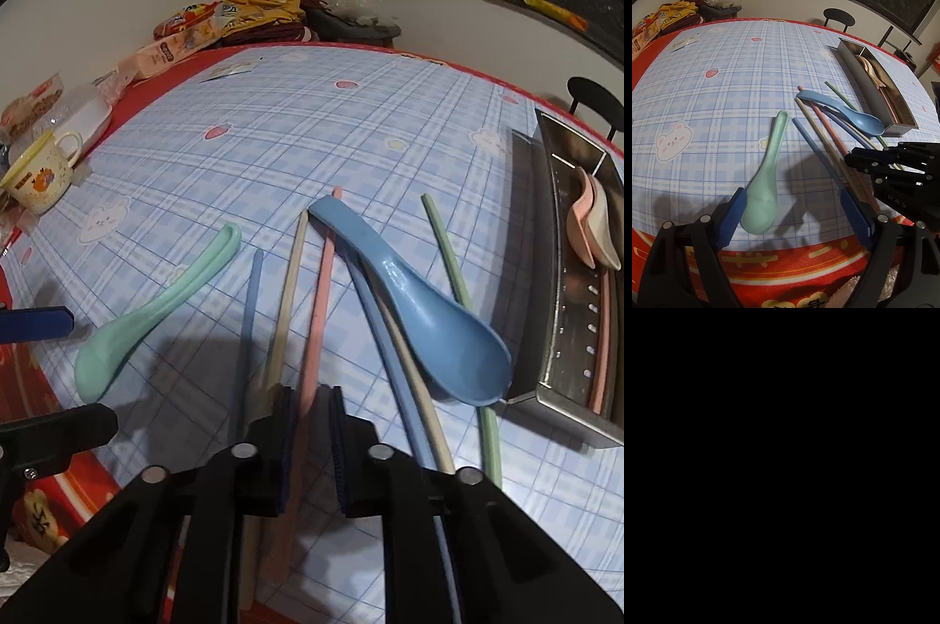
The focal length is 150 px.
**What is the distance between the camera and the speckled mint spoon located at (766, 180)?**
around 15.0 centimetres

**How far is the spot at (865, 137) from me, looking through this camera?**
around 20.1 centimetres

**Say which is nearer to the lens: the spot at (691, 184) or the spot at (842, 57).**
the spot at (691, 184)

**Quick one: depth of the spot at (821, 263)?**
around 13.3 centimetres

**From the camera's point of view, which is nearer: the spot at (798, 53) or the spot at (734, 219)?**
the spot at (734, 219)

